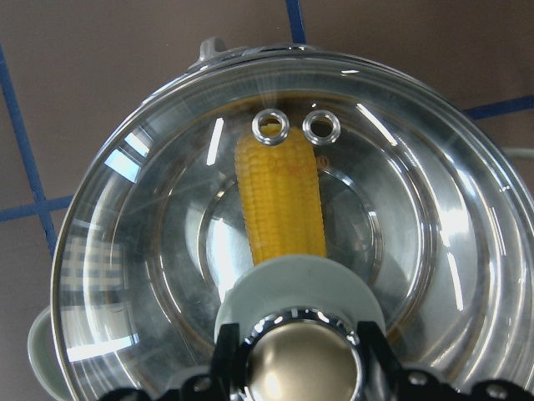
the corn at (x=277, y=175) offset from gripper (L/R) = 0.007 meters to the left.
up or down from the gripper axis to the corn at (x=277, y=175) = Up.
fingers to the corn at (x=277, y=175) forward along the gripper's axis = 0.065 meters.
